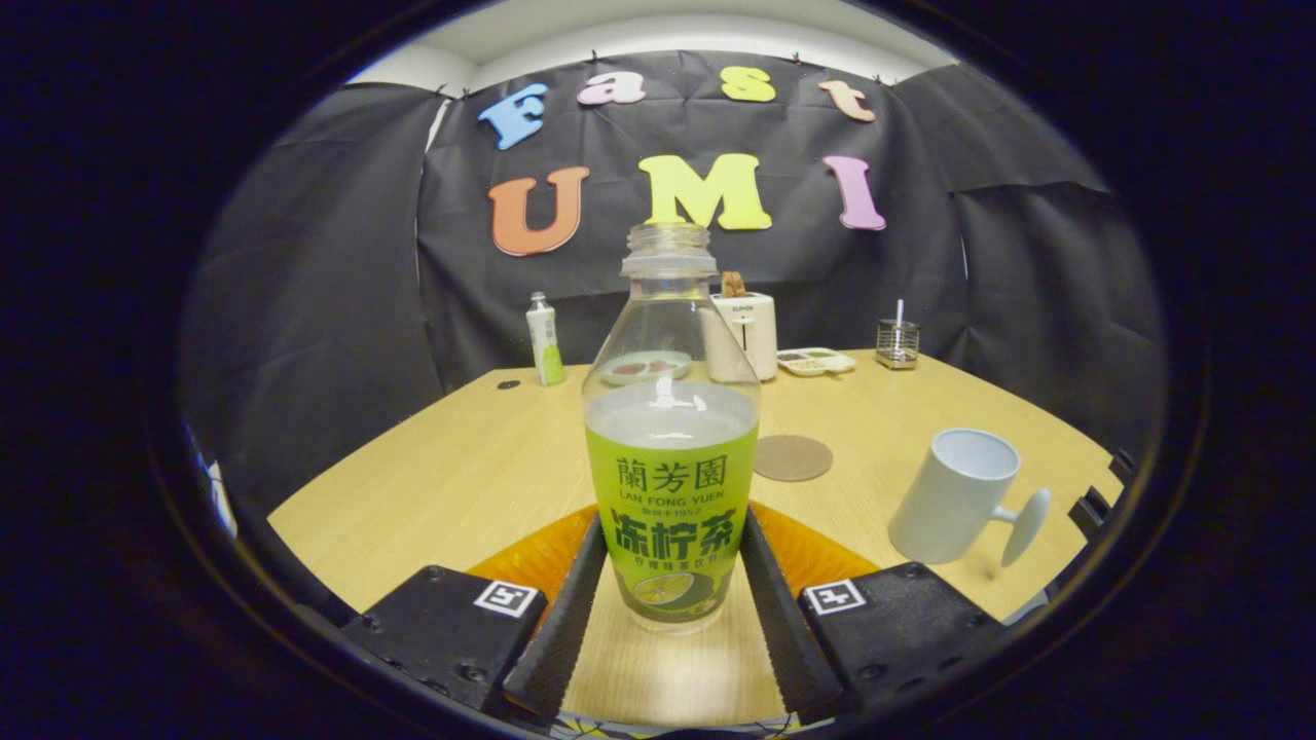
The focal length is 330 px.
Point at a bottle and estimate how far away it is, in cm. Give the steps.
Position in the image: (669, 402)
Opposite edges: (586, 427), (757, 427)
Size in the image = 757 - 586 = 171 px
Physical size ~ 5.1 cm
Distance from the camera = focal length * physical size / size in the image = 330 * 5.1 / 171 = 9.8 cm
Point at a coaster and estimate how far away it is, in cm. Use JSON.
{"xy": [793, 458], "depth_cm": 30.8}
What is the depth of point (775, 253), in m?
0.785
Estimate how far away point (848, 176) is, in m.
0.690
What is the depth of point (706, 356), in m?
0.095
